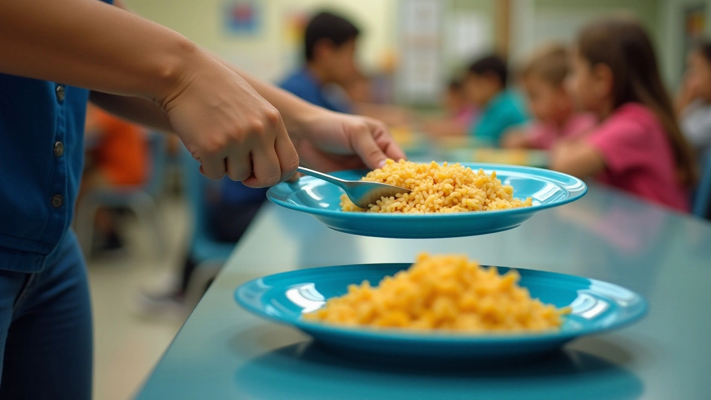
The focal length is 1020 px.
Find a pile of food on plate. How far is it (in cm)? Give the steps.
Pixel: (444, 300)
Endpoints: (305, 315), (567, 309)
Span in the image = √((567 − 305)² + (315 − 309)²) = 262 px
Physical span ≈ 17.1 cm
Depth = focal length × physical span ÷ span in the image = 1020 × 17.1 ÷ 262 = 66.6 cm
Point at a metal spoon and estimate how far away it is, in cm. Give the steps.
Pixel: (359, 188)
Endpoints: (296, 169), (411, 190)
Span in the image = √((411 − 296)² + (190 − 169)²) = 117 px
Physical span ≈ 10.0 cm
Depth = focal length × physical span ÷ span in the image = 1020 × 10.0 ÷ 117 = 87.2 cm
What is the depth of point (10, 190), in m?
0.82
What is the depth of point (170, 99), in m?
0.75
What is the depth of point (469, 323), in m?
0.65
